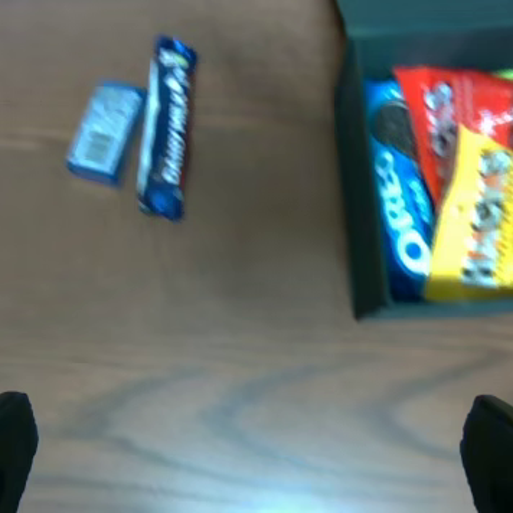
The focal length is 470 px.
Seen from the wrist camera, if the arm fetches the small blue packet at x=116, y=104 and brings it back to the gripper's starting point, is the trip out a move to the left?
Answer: Yes.
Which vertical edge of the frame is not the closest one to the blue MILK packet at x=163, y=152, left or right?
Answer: Right.
